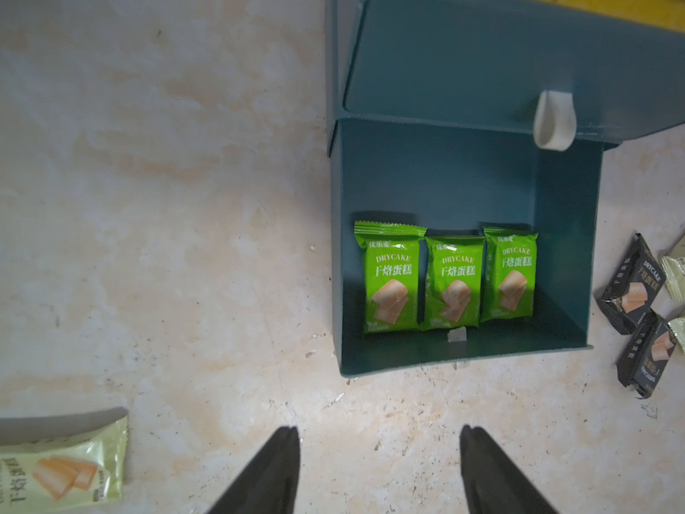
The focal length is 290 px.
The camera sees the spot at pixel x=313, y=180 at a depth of 22.1 centimetres.
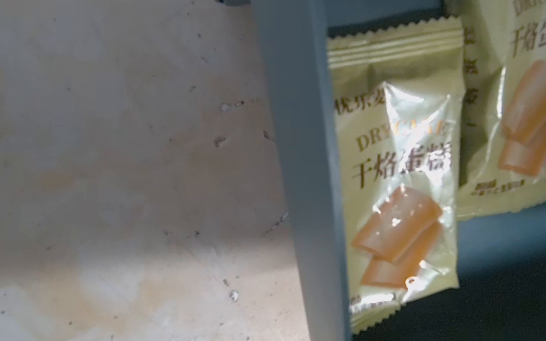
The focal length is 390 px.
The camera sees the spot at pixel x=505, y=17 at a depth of 9.8 centimetres.
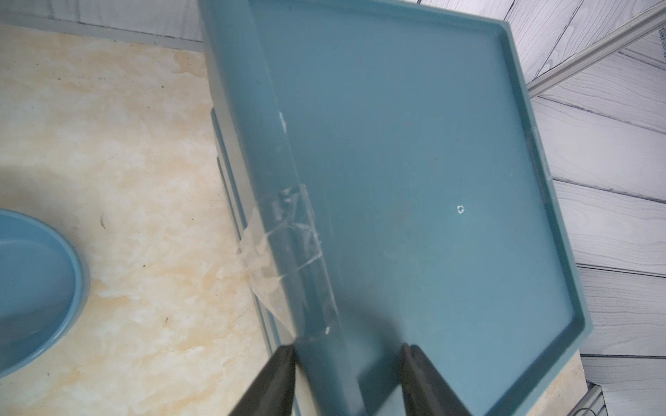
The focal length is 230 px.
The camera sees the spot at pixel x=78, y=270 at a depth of 18.3 centimetres.
